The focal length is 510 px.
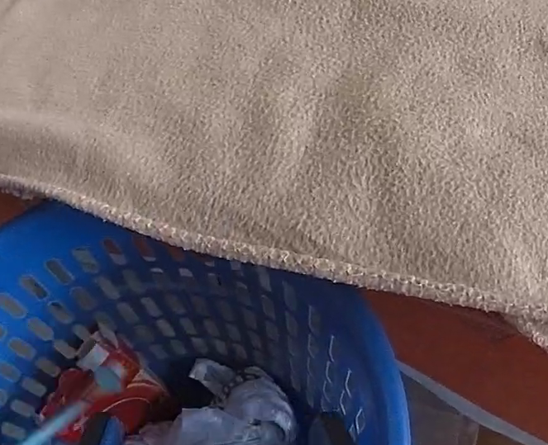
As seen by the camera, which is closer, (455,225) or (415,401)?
(455,225)

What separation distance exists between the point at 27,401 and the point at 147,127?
8.41 inches

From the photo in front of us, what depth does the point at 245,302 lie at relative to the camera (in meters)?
0.282

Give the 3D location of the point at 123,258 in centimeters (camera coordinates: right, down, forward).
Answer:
(-8.2, 1.9, 26.8)

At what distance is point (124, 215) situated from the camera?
0.511 ft

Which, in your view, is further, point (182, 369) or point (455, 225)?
point (182, 369)

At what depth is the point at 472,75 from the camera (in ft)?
0.561

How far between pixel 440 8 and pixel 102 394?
0.296m

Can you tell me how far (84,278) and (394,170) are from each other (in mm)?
193

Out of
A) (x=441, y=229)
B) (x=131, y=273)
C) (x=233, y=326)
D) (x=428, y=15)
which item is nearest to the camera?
(x=441, y=229)

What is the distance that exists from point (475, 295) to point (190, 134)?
0.339 ft

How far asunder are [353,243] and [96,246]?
0.161 meters

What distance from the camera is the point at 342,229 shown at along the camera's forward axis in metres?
0.146

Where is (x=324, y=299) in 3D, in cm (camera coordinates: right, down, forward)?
(2.0, 3.0, 20.1)

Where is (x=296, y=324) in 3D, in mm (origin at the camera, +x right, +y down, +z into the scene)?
(12, 51, 254)

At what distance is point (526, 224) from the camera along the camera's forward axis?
139 mm

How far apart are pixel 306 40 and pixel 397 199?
3.12 inches

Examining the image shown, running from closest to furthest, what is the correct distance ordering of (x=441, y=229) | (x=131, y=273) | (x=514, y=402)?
(x=441, y=229)
(x=514, y=402)
(x=131, y=273)

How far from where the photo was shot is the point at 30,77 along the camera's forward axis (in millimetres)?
202

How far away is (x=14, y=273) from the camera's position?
0.797 ft

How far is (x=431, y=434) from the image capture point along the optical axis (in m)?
0.373

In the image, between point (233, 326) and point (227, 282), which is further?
point (233, 326)

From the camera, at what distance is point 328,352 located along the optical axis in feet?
0.764
